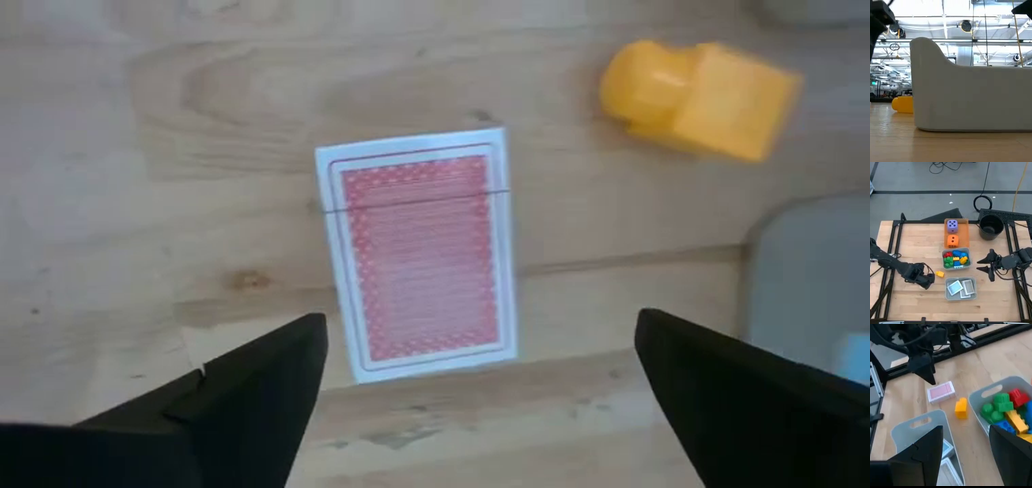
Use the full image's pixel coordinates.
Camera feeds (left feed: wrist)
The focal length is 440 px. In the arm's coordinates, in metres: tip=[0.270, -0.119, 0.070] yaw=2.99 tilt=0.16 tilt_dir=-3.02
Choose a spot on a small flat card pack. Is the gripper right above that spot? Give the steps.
Small flat card pack: pixel (421, 251)
Spot straight below the gripper: (435, 238)
Error right in the picture ≈ -0.006 m
Error up in the picture ≈ -0.006 m
Picture right, in the arm's axes = (cos(yaw), sin(yaw)) = (cos(2.99), sin(2.99)) = (-0.989, 0.151)
Picture up, in the arm's axes = (-sin(yaw), cos(yaw)) = (-0.151, -0.989)
Move = error right × picture right + error up × picture up = -0.006 × (-0.989, 0.151) + (-0.006) × (-0.151, -0.989) = (0.007, 0.005) m
New position = tip + move = (0.270, -0.119) + (0.007, 0.005) = (0.277, -0.114) m
Distance to move = √(0.007² + 0.005²) = 0.009 m
Lined up (within 0.02 m)? 0.009 < 0.02, so yes
